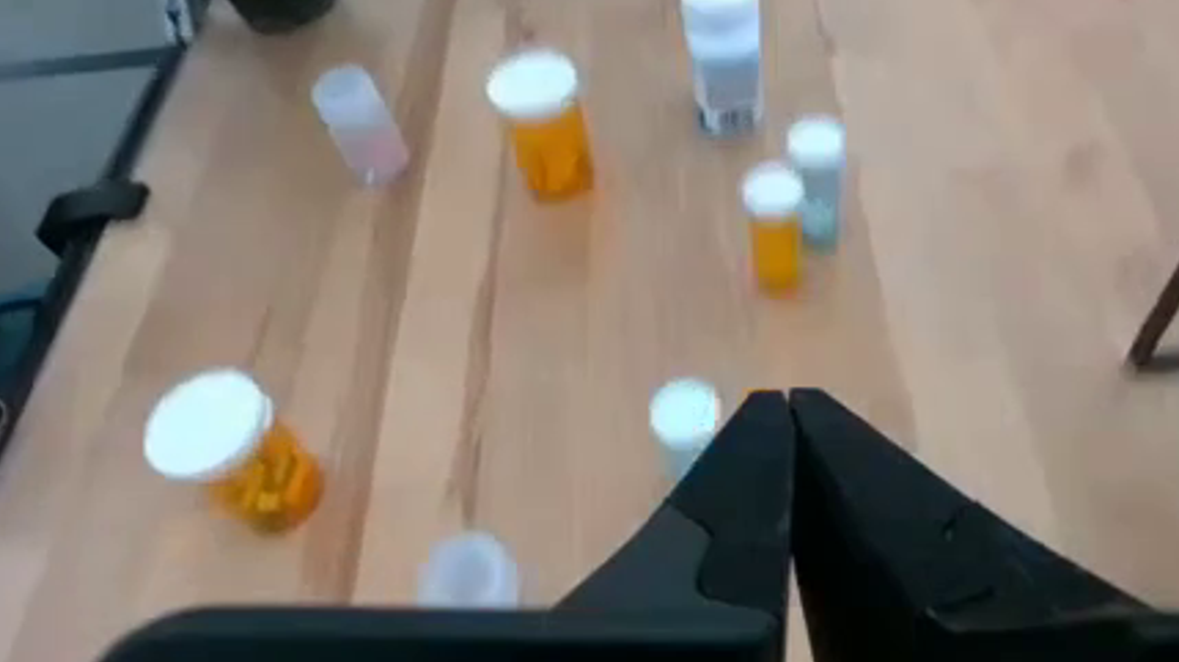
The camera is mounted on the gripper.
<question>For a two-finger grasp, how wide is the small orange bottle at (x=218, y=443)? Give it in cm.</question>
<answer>~4.4 centimetres</answer>
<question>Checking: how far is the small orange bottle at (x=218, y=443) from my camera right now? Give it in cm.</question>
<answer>~32.8 centimetres</answer>
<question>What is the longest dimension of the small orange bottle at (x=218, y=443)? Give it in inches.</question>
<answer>~3.0 inches</answer>
